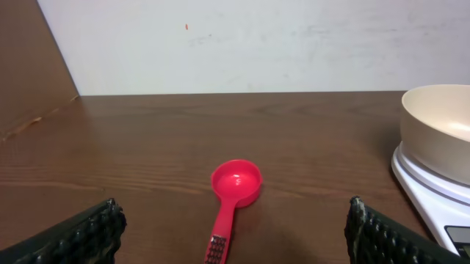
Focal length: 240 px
(1) Suppose the image is mirrored so that its top and bottom trade places. Is the bowl seen at <428, 99> then on the left or right side?
[1] right
[2] left
Solution: [1] right
(2) Sweeping your eyes across from the right edge, would the bowl seen at <428, 99> be seen before or after the midpoint?
[1] after
[2] before
Solution: [2] before
